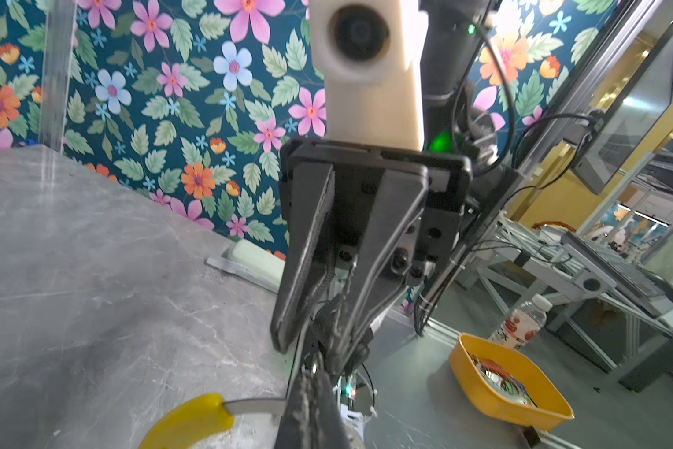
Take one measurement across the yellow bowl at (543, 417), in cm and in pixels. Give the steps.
Actual size ≈ 26.2 cm
Edge pixels: (450, 365), (570, 407)
Size in the image = √((570 − 450)² + (407 − 365)²) = 127 px
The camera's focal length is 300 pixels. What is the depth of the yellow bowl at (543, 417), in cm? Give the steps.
Distance = focal length × actual size / size in the image = 300 × 26.2 / 127 = 61.9 cm
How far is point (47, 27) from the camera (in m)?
0.629
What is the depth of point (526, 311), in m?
0.754
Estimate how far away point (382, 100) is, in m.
0.135
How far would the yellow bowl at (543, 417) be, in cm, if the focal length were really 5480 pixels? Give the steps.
Distance = focal length × actual size / size in the image = 5480 × 26.2 / 127 = 1130.5 cm
